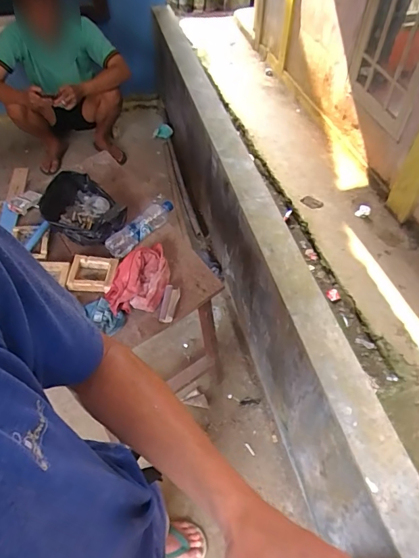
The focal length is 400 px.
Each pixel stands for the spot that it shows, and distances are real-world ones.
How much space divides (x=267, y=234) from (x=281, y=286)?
7.19 inches

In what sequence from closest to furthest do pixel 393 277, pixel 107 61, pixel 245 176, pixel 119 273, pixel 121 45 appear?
pixel 119 273 < pixel 245 176 < pixel 107 61 < pixel 121 45 < pixel 393 277

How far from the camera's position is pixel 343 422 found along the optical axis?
2.902ft

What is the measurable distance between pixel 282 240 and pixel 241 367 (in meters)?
0.570

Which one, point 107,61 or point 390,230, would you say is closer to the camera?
point 107,61

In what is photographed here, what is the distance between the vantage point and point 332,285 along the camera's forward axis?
247.1 centimetres

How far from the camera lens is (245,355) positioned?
60.57 inches

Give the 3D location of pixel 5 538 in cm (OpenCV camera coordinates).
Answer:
(-12.5, 15.8, 24.6)

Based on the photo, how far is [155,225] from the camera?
117.8 cm

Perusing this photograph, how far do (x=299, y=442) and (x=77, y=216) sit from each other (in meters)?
0.934

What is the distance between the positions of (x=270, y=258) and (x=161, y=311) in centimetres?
35.1

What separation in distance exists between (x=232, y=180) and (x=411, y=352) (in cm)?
149.0

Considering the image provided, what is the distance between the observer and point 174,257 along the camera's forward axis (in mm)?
1131

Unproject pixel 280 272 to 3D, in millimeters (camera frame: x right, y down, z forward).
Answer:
(196, -18, 1119)

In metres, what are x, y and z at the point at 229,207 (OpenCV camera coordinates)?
(0.068, -0.244, 1.376)

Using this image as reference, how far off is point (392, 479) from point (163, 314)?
61.8 cm

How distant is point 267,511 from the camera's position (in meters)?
0.313

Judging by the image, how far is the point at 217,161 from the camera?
1.413 m

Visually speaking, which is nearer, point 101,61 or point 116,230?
point 116,230

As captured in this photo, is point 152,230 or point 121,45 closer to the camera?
point 152,230

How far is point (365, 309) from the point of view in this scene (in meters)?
2.274

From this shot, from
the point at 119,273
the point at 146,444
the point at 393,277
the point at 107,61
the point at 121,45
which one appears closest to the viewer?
the point at 146,444

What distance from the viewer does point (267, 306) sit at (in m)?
1.215
